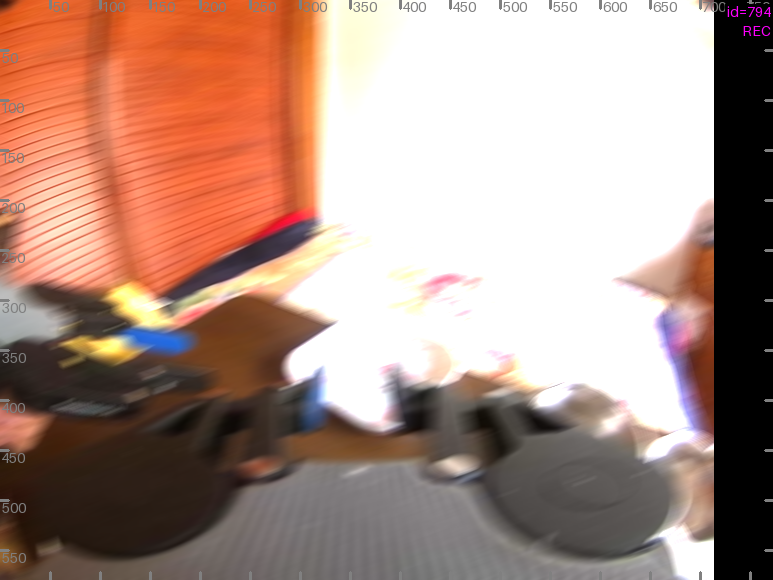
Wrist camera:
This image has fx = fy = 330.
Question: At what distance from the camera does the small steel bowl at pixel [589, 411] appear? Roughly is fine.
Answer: 24 cm

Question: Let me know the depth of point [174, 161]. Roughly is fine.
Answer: 79 cm

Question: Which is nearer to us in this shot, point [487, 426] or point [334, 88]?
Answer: point [487, 426]

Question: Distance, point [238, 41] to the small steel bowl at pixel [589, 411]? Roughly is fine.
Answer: 126 cm

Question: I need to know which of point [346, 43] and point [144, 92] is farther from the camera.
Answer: point [346, 43]

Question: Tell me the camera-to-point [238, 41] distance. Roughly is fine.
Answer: 80 cm

